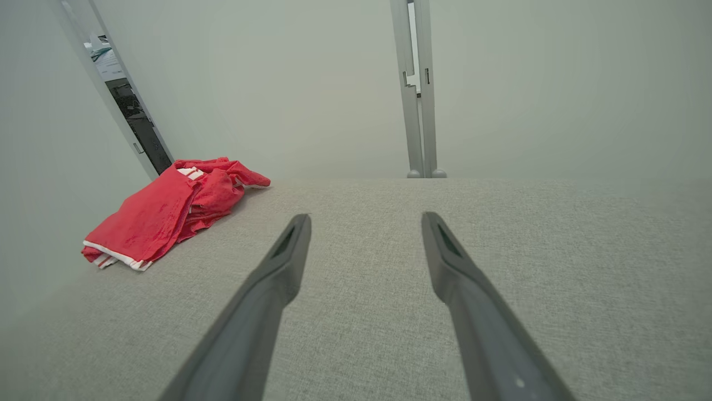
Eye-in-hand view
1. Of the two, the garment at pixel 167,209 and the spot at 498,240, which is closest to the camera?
The spot at 498,240
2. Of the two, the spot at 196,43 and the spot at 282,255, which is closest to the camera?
The spot at 282,255
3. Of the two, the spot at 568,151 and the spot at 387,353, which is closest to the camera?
The spot at 387,353
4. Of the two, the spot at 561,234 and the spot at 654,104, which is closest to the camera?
The spot at 561,234
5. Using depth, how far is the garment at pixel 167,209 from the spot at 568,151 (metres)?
Around 0.823 metres
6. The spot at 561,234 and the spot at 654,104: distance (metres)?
Around 0.512 metres
